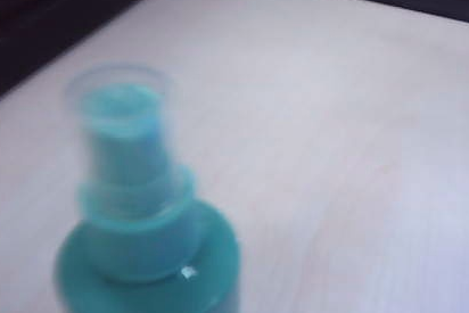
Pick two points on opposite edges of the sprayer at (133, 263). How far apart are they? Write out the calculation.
Real size ≈ 4.3 cm
Edges: (56, 263), (239, 265)
Size in the image = √((239 - 56)² + (265 - 263)²) = 183 px
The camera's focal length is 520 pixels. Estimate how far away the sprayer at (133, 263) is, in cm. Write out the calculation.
Depth = focal length × real size / size in the image = 520 × 4.3 / 183 = 12.2 cm
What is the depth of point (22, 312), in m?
0.194
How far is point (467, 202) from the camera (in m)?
0.253
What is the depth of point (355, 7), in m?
0.397
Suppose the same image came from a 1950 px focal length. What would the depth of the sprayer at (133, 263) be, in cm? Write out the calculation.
Depth = focal length × real size / size in the image = 1950 × 4.3 / 183 = 45.8 cm
